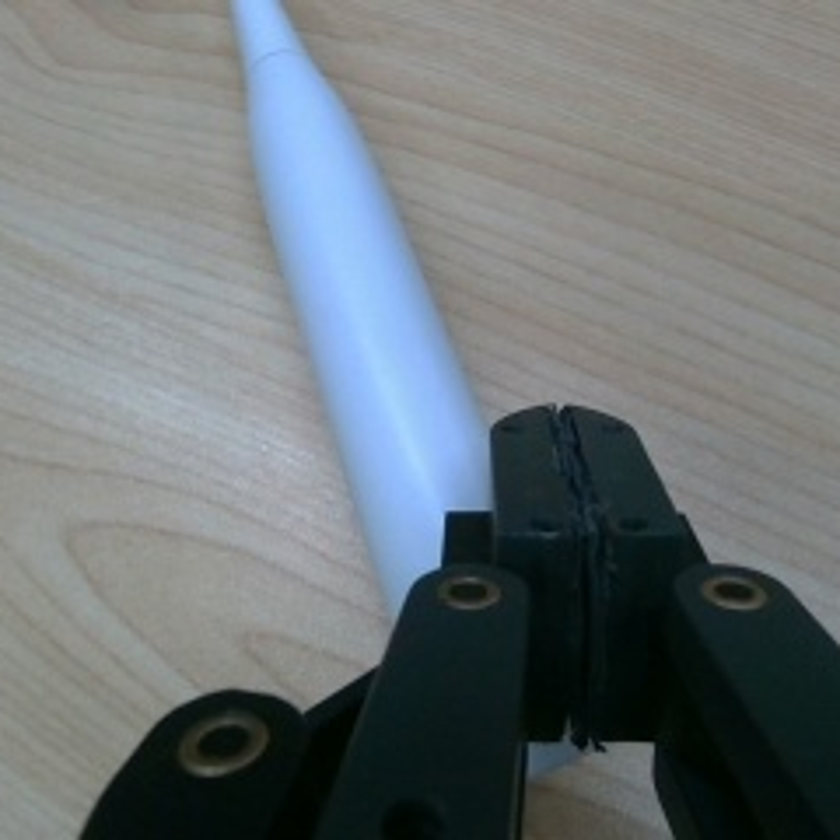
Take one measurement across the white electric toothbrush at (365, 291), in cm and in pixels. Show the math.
Actual size ≈ 2.4 cm
Endpoints: (299, 312), (422, 274)
Size in the image = √((422 - 299)² + (312 - 274)²) = 129 px
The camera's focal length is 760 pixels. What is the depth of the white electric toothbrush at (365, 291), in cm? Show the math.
Depth = focal length × actual size / size in the image = 760 × 2.4 / 129 = 14.1 cm
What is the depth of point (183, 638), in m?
0.127
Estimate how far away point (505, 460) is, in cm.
9.2
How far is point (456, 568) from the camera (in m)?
0.075
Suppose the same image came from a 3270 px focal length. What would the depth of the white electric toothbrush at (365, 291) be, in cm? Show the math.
Depth = focal length × actual size / size in the image = 3270 × 2.4 / 129 = 60.8 cm
